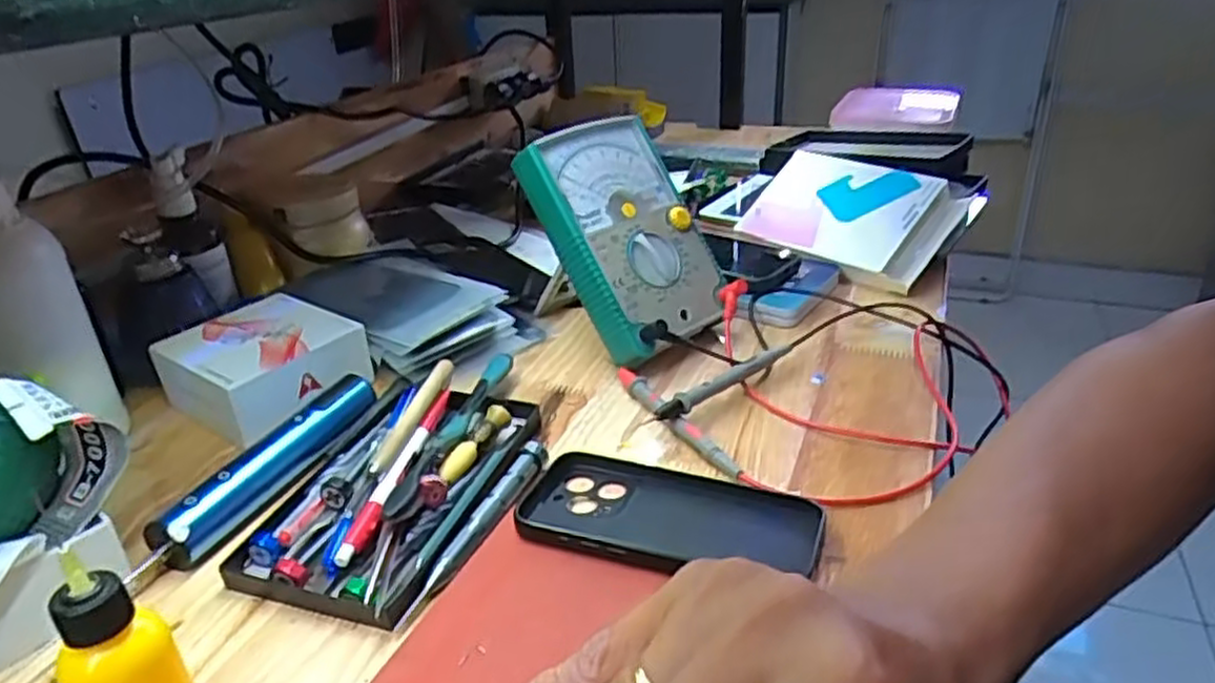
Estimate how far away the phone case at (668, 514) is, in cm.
40.2
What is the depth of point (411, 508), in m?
0.421
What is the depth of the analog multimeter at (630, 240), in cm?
55.6
